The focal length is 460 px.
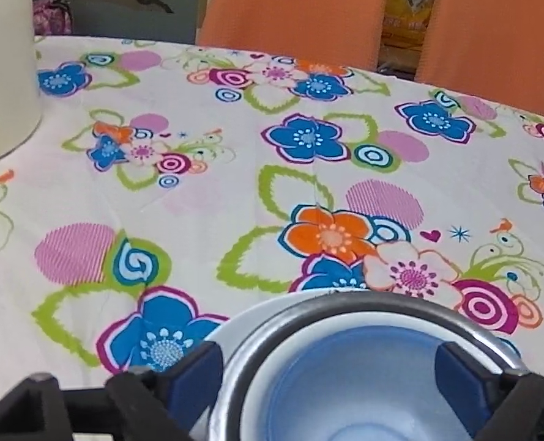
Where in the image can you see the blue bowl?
[357, 413]

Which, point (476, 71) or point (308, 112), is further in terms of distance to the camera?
point (476, 71)

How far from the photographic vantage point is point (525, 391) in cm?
8.1

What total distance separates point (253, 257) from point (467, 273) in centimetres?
15.0

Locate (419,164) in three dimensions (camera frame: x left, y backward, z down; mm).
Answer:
(-133, -397, -52)

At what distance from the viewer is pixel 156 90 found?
43.4 centimetres

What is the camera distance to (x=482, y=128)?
0.48 m

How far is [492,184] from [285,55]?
0.61 m

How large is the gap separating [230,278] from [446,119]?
13.05 inches

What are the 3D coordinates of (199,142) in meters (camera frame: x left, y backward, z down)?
(0.062, -0.376, -0.065)

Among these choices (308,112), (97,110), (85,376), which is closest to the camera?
(85,376)

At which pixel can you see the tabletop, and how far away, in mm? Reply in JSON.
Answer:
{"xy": [388, 174], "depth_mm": 377}

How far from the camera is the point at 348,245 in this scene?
308 millimetres

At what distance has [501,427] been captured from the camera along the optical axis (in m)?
0.07

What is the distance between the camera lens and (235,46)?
889mm

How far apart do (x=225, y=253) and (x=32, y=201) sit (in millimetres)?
151

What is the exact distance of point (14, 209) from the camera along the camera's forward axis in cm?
29.3

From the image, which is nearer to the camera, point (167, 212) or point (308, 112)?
point (167, 212)

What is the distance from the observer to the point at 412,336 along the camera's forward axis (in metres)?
0.17
